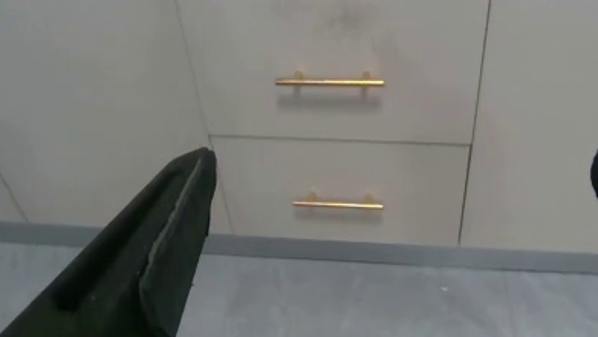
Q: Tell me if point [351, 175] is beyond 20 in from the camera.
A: yes
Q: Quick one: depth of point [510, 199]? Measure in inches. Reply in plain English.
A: Looks like 34.1 in.
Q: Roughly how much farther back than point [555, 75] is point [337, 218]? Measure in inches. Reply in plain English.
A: Point [337, 218] sits 10.4 in further back.
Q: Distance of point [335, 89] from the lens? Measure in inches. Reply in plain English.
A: Estimated at 30.7 in.
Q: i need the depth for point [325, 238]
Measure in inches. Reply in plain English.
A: About 39.7 in from the camera.
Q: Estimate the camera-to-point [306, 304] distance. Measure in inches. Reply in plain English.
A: The depth is 37.1 in.
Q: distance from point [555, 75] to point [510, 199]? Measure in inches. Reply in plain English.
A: Looks like 10.1 in.
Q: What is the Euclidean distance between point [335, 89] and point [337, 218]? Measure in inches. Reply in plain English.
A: Just about 11.2 in.
